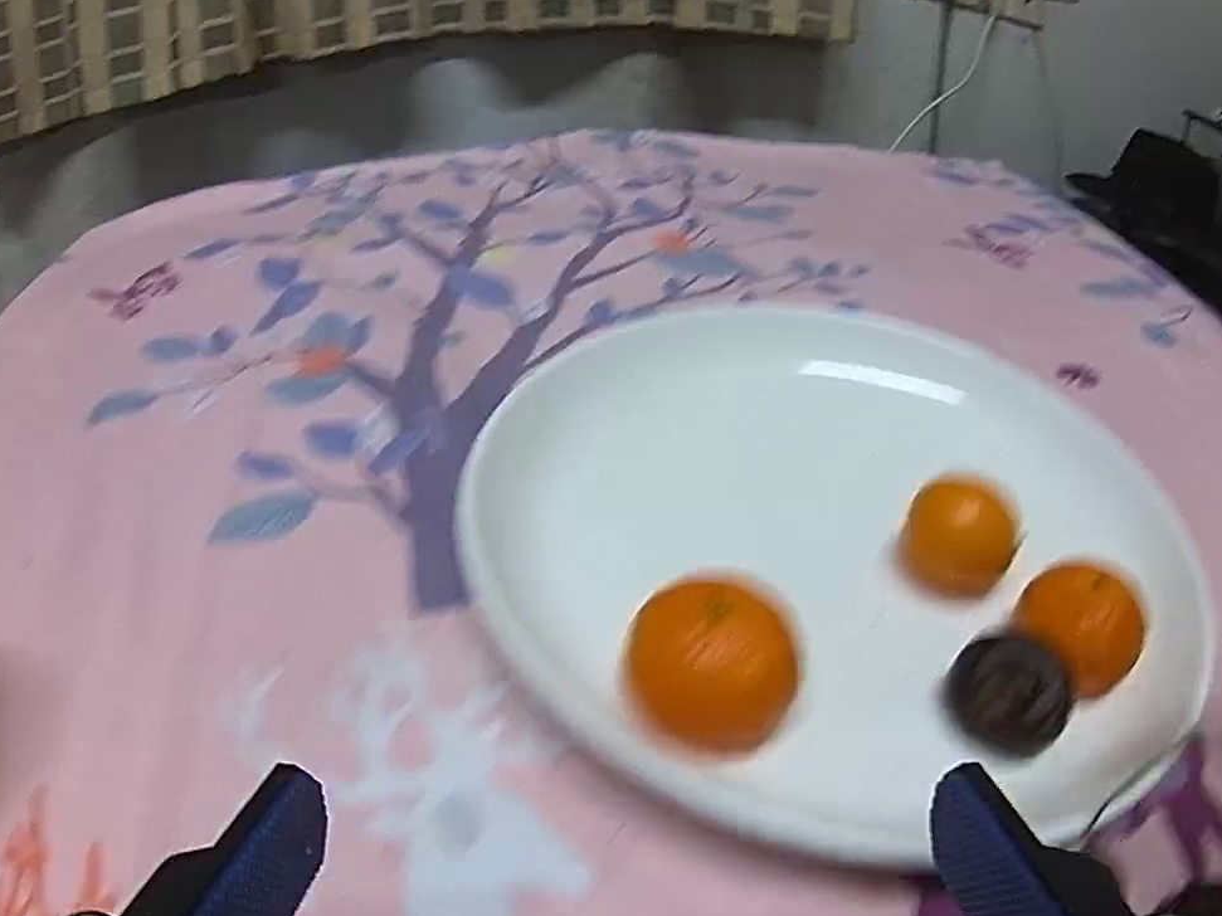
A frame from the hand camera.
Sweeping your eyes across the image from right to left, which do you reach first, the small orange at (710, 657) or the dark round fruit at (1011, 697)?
the dark round fruit
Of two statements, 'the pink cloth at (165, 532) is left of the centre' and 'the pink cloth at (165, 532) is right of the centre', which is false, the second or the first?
the second
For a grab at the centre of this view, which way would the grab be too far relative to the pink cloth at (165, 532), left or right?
right
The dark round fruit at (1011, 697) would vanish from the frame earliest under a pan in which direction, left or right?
left
